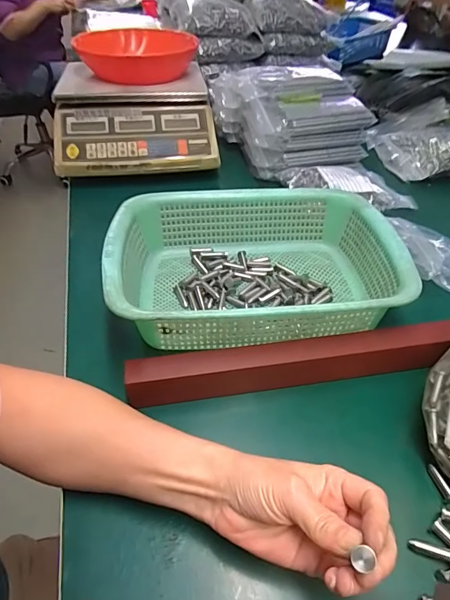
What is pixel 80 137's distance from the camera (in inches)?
26.11

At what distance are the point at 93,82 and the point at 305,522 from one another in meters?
0.739

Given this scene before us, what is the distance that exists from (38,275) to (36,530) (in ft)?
5.386

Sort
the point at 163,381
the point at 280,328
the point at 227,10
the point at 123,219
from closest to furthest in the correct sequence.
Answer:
the point at 163,381, the point at 280,328, the point at 123,219, the point at 227,10

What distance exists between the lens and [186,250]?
514mm

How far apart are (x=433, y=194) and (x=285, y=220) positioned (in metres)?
0.346

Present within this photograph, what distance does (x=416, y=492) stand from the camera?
0.300m

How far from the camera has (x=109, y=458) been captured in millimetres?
277

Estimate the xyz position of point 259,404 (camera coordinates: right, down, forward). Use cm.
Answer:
(3.2, 9.6, 35.6)

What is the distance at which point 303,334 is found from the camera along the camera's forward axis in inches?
14.98

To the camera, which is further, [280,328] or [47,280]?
[47,280]

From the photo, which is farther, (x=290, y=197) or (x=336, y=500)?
(x=290, y=197)

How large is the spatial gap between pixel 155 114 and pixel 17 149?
1.954m

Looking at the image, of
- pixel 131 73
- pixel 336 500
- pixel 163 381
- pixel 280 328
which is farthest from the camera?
pixel 131 73

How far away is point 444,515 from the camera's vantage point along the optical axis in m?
0.271

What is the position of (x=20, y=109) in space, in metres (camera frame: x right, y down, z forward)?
(-0.964, -0.895, 2.032)

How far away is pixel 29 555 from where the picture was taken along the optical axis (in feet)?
1.457

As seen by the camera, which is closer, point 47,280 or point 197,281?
point 197,281

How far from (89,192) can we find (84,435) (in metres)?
0.480

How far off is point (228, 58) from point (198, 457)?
0.943 meters

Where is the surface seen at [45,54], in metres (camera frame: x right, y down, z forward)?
(-0.759, -1.040, 1.835)

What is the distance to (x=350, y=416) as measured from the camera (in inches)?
13.75

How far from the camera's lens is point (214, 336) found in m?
0.369
